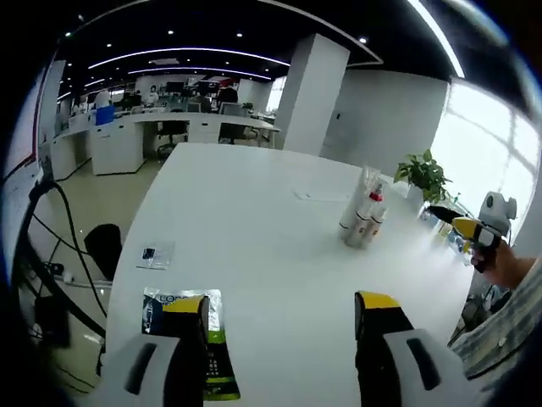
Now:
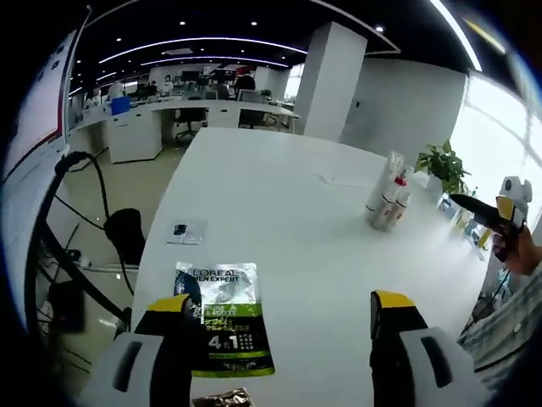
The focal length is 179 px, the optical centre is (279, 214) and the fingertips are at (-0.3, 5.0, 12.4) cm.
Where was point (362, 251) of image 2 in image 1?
[336, 270]
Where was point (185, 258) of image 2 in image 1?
[152, 283]
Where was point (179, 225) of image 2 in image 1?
[148, 249]
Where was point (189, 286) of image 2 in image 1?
[156, 311]
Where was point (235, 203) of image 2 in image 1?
[203, 225]
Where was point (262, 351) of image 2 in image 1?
[226, 377]
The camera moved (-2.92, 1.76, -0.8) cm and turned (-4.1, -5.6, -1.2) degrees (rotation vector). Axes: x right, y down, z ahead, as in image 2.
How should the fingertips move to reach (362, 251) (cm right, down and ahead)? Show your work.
In image 1: (336, 270)
Lens distortion: too large to triangulate
Depth by eye ≈ 32.5 cm
Right of the camera ≈ 16.7 cm
Down from the camera ≈ 7.3 cm
From the fingertips = (right, down, depth) - fingertips = (16.7, 7.3, 32.5) - (-0.3, 5.0, 12.4) = (17.0, 2.3, 20.1) cm
Between the fingers? no
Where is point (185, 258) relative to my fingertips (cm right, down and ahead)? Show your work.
In image 1: (152, 283)
Lens distortion: too large to triangulate
Depth by eye ≈ 23.7 cm
Right of the camera ≈ -14.1 cm
Down from the camera ≈ 6.5 cm
From the fingertips = (right, down, depth) - fingertips = (-14.1, 6.5, 23.7) - (-0.3, 5.0, 12.4) = (-13.8, 1.5, 11.3) cm
Between the fingers? no
